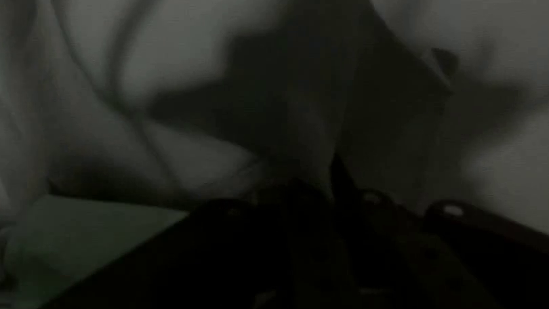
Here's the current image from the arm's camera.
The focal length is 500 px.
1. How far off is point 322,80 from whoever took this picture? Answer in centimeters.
About 15.2 centimeters.
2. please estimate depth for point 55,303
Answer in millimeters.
About 88 millimeters.
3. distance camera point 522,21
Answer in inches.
About 11.6 inches.
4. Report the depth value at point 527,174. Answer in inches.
About 13.6 inches.
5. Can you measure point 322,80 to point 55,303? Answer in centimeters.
About 9.8 centimeters.
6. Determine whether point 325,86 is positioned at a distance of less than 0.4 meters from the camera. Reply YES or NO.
YES.
